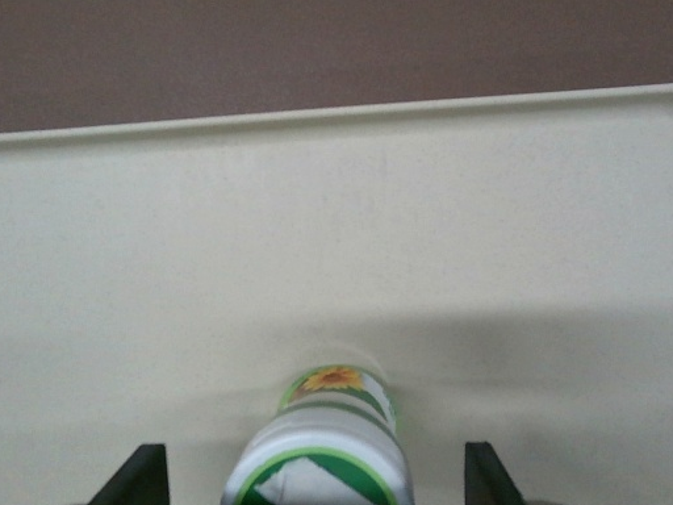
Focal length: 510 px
Find the depth of the surface at <564, 26>.
1. 4.6 cm 2. 20.9 cm 3. 9.7 cm
-> 2
Camera-to-surface at <19, 378> range?
1. 14.1 cm 2. 35.5 cm 3. 22.4 cm
-> 3
Let me check the distance from the surface at <19, 378> to the surface at <392, 324>.
1. 25.6 cm 2. 16.6 cm 3. 10.8 cm
-> 2
Estimate the camera's range to the surface at <394, 137>.
1. 37.4 cm 2. 21.2 cm 3. 65.9 cm
-> 2
